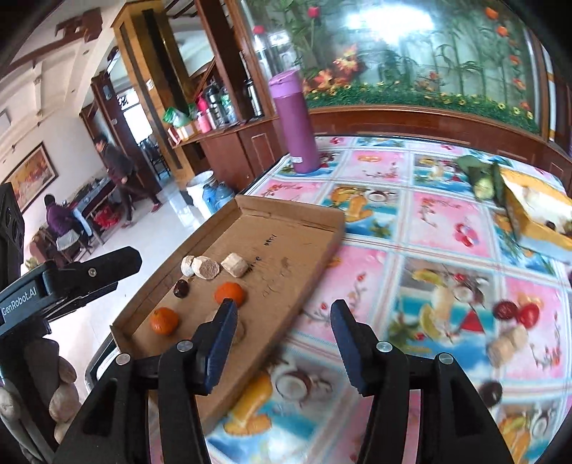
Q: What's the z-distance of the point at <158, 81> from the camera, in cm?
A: Its depth is about 131.5 centimetres.
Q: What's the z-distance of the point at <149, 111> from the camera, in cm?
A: Its depth is about 156.0 centimetres.
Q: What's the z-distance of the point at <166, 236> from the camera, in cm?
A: Its depth is about 202.2 centimetres.
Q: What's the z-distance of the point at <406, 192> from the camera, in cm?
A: Its depth is about 31.8 centimetres.
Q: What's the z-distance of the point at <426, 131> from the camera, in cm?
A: Its depth is about 86.5 centimetres.
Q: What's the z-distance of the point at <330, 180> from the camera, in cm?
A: Its depth is about 40.4 centimetres.
